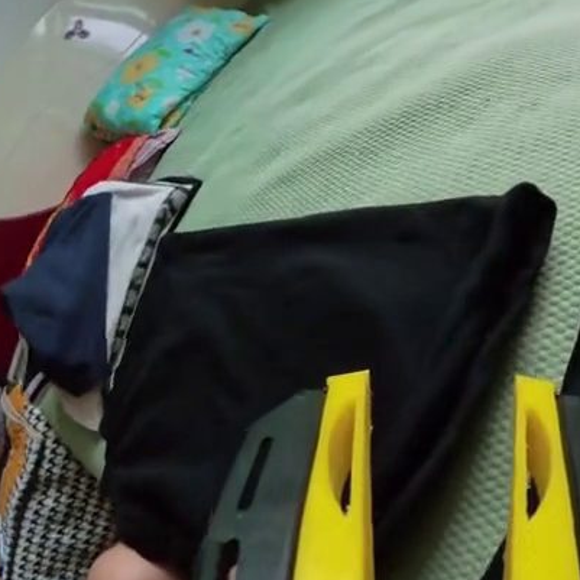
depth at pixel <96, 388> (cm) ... 55.5
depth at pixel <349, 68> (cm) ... 54.1
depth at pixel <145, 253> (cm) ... 59.8
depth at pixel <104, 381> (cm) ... 55.2
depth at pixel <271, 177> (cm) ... 49.2
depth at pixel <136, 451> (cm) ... 42.7
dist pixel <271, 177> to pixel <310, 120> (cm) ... 9.3
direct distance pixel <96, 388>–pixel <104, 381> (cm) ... 2.0
